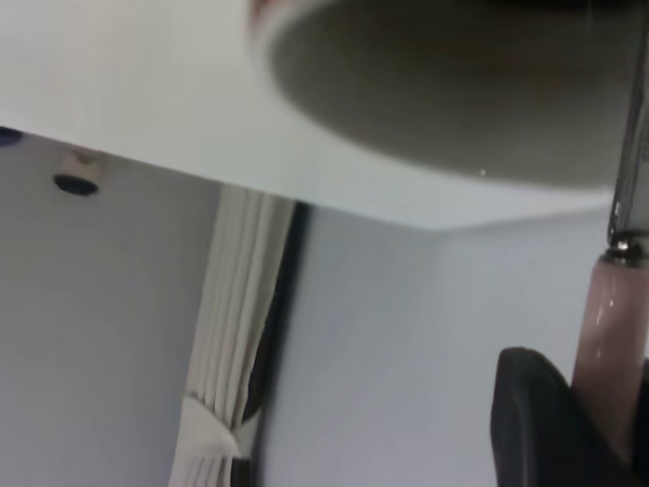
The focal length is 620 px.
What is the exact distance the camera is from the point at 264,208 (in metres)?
1.111

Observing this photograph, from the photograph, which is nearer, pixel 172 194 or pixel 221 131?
pixel 221 131

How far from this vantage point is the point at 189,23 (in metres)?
0.289

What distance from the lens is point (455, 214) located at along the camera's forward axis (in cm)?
59.3

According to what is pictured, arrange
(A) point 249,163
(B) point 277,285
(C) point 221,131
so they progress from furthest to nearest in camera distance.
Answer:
(B) point 277,285 > (A) point 249,163 > (C) point 221,131

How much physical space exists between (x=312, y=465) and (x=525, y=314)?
0.468m

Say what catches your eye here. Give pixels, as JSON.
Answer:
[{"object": "pink handle", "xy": [607, 335]}]

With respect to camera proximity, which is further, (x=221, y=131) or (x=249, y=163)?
(x=249, y=163)

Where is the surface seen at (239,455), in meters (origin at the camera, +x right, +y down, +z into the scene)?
(-0.160, 0.357, 1.091)

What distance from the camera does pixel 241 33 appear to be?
290 mm

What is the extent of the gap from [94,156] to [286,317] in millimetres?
490

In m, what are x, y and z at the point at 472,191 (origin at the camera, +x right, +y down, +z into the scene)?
(0.112, -0.048, 0.494)

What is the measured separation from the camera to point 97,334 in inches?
46.75

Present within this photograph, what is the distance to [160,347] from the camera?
4.005 ft

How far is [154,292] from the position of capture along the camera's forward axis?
1225 millimetres

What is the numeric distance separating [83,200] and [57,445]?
457 millimetres

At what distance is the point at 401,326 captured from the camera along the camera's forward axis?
75.1 centimetres

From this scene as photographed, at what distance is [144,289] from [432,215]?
77.2cm
